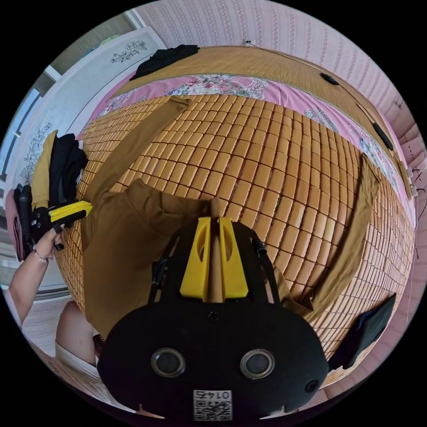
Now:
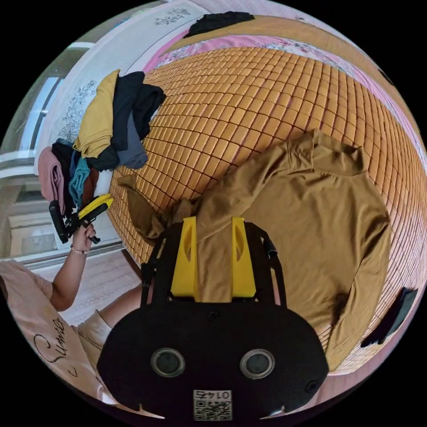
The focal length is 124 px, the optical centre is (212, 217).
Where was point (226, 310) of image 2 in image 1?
on the gripper
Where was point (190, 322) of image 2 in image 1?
on the gripper
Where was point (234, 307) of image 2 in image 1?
on the gripper
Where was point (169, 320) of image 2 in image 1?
on the gripper
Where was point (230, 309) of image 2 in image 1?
on the gripper
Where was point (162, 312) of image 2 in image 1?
on the gripper
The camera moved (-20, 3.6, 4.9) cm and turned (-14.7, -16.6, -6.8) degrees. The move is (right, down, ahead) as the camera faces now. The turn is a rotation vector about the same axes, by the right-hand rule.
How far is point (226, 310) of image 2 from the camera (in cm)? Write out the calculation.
Match in image 1: it moves with the camera, so can't triangulate
Estimated depth ≈ 4.5 cm
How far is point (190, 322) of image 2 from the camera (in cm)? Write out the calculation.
Match in image 1: it moves with the camera, so can't triangulate
Estimated depth ≈ 4.1 cm
